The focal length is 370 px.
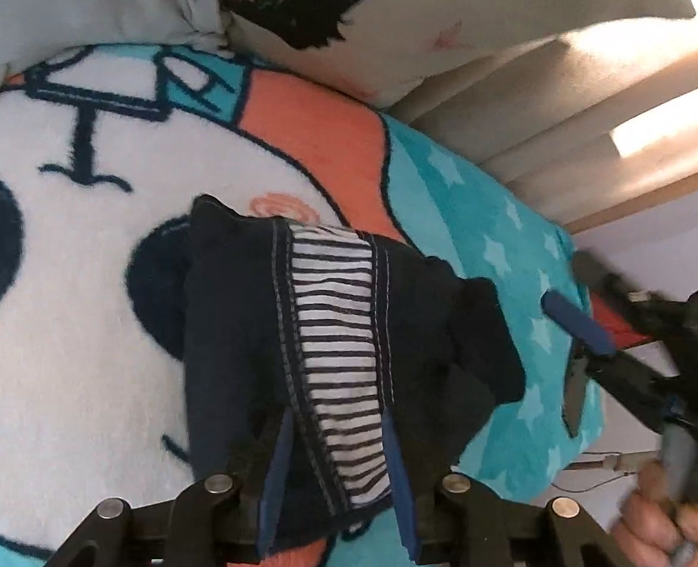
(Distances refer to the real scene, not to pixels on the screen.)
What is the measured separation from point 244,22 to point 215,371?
231 millimetres

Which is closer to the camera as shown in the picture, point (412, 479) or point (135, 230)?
point (412, 479)

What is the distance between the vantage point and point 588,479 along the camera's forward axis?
72.9 centimetres

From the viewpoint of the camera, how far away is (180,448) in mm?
142

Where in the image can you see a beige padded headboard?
(640, 115)

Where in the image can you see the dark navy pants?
[282,334]

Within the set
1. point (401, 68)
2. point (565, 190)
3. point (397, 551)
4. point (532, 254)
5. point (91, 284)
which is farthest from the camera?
point (565, 190)

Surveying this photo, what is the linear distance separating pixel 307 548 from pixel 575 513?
15.5 centimetres

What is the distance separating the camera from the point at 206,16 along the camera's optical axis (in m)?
0.190

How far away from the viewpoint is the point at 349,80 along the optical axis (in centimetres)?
26.9

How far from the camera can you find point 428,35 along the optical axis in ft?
0.653

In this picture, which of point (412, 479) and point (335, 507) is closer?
point (412, 479)

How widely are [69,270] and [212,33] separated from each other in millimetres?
199

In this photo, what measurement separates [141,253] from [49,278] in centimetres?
5.0

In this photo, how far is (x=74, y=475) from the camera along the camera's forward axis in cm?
10.7

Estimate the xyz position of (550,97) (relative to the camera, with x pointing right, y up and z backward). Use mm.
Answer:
(219, 208, -320)

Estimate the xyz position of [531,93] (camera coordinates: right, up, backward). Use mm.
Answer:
(194, 208, -319)

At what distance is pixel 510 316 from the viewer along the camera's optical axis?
1.197ft

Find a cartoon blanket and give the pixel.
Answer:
(15, 274)

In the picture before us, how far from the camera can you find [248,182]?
8.29 inches
